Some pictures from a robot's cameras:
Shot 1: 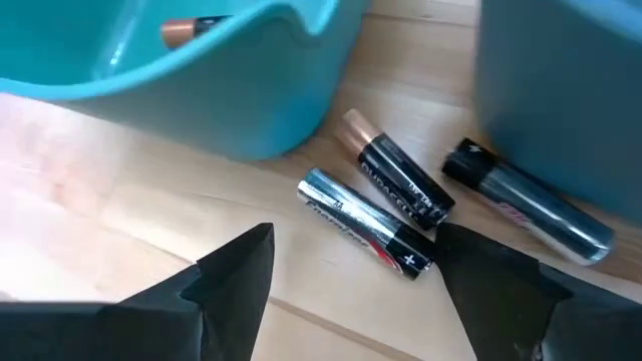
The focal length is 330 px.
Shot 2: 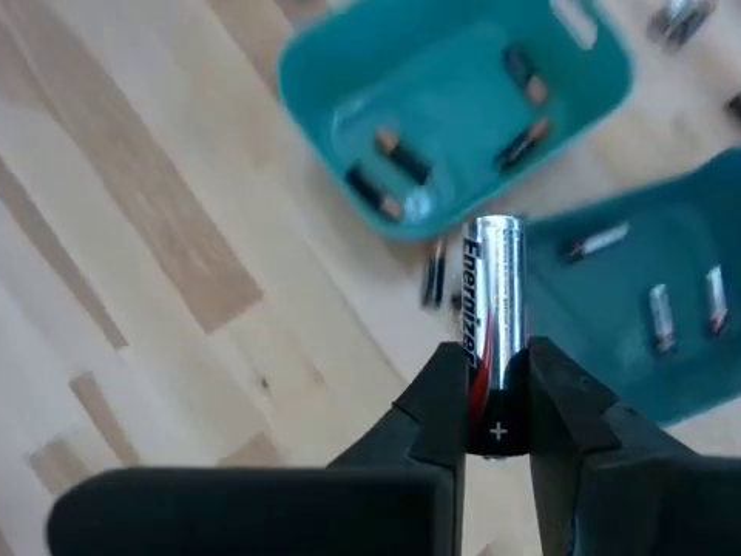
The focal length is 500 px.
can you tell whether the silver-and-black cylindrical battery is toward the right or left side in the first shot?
right
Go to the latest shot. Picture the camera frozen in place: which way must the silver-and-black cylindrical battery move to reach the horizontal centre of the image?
left
